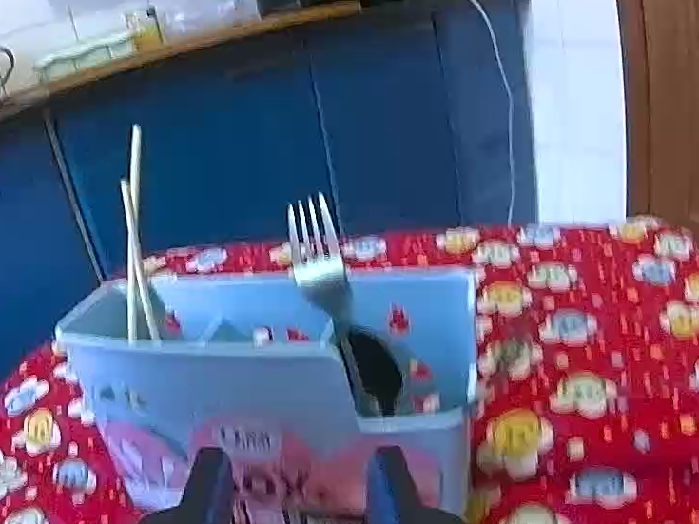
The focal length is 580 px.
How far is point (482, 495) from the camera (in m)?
0.288
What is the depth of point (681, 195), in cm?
123.8
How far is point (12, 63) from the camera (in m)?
0.997
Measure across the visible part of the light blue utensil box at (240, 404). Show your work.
Actual size ~ 18.8 cm
Endpoints: (91, 409), (474, 398)
Apparent size = sqrt((474 - 91)**2 + (409 - 398)**2) = 383 px
